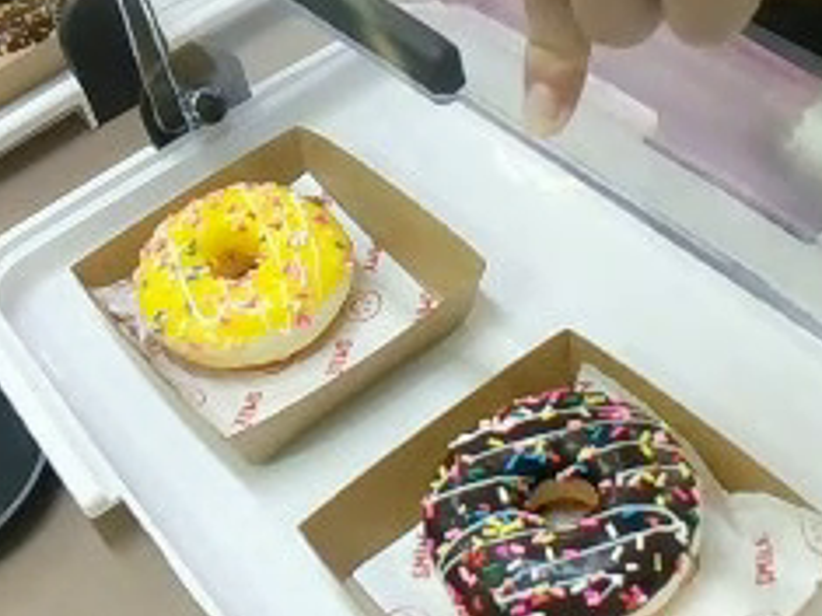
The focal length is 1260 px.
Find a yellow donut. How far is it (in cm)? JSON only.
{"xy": [246, 271], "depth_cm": 54.0}
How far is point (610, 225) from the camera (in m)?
0.543
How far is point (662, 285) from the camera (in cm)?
51.4
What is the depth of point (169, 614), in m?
0.453
